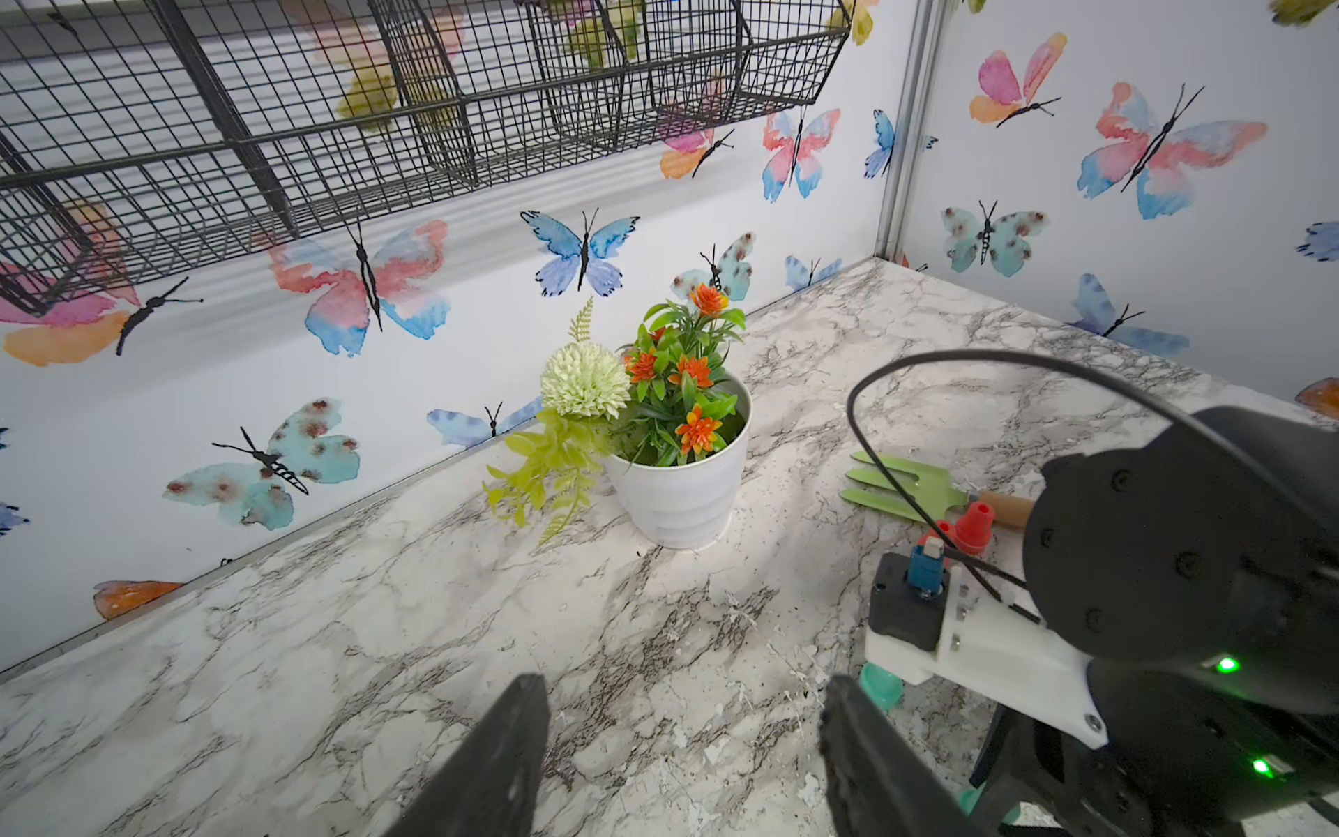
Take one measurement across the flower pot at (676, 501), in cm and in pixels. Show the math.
Actual size ≈ 11.7 cm
Edge pixels: (632, 520), (748, 438)
Size in pixels = √((748 - 632)² + (520 - 438)²) = 142 px
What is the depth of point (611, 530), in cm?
43.2
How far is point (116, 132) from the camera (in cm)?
29.4
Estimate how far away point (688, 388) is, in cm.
33.2
